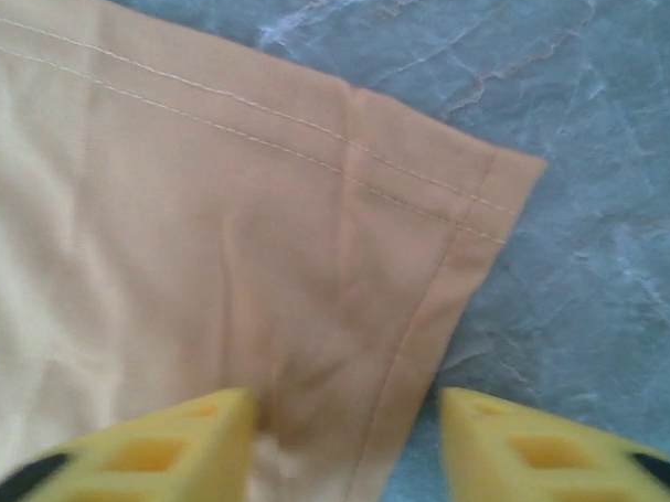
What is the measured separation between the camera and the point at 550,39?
85 mm

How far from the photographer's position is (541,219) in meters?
0.087

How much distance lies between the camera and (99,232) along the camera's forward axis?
0.332 ft

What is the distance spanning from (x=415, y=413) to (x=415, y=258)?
0.111ft

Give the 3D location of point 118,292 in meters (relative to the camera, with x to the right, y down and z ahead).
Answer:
(-0.051, 0.010, 0.102)

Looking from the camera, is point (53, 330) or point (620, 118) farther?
point (53, 330)

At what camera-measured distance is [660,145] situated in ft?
0.273

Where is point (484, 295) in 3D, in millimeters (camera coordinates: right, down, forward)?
(31, 9, 90)

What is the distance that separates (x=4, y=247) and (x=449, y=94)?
0.359 feet

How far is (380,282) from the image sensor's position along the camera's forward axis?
0.093m

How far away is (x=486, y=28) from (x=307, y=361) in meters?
0.080

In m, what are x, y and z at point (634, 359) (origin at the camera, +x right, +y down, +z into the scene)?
(0.061, 0.022, 0.087)

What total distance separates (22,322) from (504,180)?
11.7cm

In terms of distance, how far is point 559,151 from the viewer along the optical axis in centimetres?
8.6

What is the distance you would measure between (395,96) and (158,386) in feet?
0.278

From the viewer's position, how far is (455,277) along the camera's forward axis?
0.091 m

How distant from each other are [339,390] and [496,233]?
0.157 ft

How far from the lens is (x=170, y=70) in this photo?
3.79 inches

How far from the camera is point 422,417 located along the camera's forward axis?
94 millimetres
